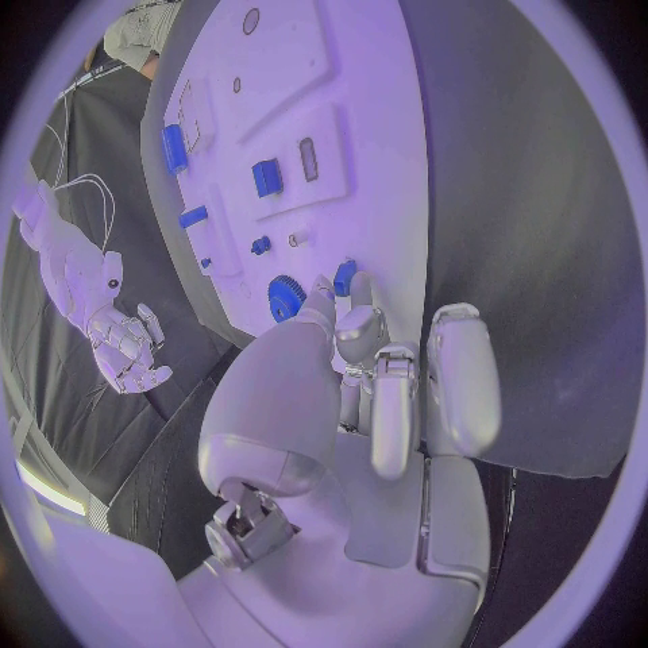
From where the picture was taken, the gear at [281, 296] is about 19.4 centimeters away.
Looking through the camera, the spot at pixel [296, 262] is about 17.8 centimeters away.
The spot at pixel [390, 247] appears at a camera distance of 11.9 centimeters.
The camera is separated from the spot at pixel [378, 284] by 14.0 centimeters.
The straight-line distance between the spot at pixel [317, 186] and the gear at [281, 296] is 10.4 centimeters.
